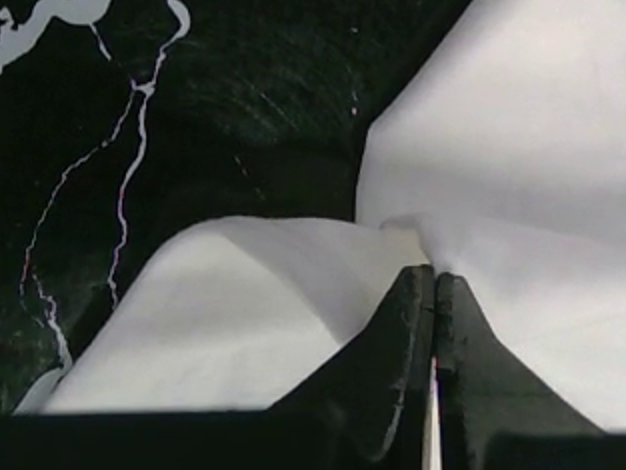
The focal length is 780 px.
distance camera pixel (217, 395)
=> Approximately 7.8 inches.
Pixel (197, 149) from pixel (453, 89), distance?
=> Approximately 2.6 inches.
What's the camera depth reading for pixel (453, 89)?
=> The camera is 7.7 inches from pixel (453, 89).
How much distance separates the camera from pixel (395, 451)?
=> About 2.7 inches from the camera.
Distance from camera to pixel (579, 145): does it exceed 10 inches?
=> no
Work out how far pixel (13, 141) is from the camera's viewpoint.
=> 6.4 inches.
